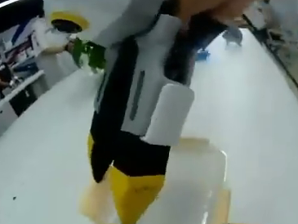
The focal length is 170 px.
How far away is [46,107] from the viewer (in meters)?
0.69

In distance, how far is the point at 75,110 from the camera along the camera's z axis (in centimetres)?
53.5

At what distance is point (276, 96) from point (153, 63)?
39.5 centimetres

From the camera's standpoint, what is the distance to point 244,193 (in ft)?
0.58

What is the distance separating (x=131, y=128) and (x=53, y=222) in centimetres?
25.0

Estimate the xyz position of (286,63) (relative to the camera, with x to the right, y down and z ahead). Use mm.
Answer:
(2732, -1182, 2658)

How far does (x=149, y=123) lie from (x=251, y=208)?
0.18 meters

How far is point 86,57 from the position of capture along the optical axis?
623 millimetres

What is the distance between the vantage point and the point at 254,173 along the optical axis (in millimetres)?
197

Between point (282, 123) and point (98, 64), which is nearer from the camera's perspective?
point (282, 123)

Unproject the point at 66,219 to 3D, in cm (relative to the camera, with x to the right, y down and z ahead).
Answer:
(-13.7, 15.6, 21.0)

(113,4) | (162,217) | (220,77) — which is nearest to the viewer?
(113,4)

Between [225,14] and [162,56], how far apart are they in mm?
67

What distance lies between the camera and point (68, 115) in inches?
20.50

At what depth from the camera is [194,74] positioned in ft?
1.73

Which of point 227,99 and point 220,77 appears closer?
point 227,99

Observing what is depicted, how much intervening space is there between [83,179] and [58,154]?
0.435 feet

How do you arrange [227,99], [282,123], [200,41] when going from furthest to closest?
[227,99], [282,123], [200,41]

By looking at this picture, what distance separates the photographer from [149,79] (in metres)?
0.09

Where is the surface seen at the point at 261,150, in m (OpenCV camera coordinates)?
(0.176, 0.054, 0.226)

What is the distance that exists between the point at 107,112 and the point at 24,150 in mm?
482

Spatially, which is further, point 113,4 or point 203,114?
point 203,114

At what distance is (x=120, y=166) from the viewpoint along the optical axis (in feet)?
0.31
